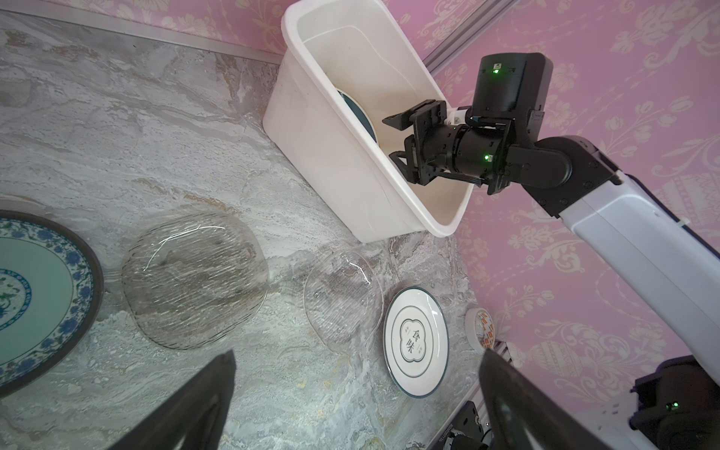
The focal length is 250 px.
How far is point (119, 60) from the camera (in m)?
0.325
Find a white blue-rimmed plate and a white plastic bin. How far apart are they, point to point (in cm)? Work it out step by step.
White blue-rimmed plate: at (416, 345), depth ≈ 49.3 cm
White plastic bin: at (351, 52), depth ≈ 45.1 cm
Offset across the image ≈ 52.5 cm
Depth offset = 49.3 − 45.1 = 4.2 cm
Straight-line distance = √(offset across the image² + depth offset²) = √(52.5² + 4.2²) = 52.7 cm
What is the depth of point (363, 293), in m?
0.457
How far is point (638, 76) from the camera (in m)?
0.436
